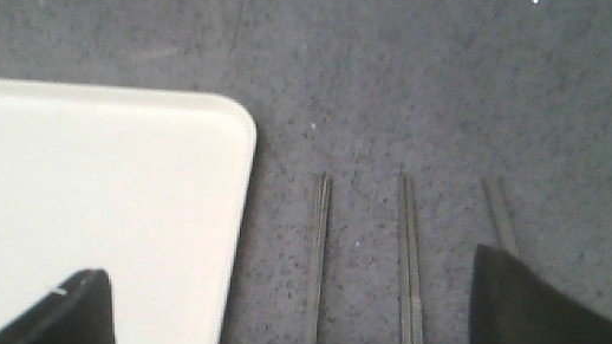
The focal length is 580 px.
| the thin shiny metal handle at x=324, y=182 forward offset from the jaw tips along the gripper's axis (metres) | 0.209 |
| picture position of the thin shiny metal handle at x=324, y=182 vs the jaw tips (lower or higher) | higher |
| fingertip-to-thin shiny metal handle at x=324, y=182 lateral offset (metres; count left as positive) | -0.018 |
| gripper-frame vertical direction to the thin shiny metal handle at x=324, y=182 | down |
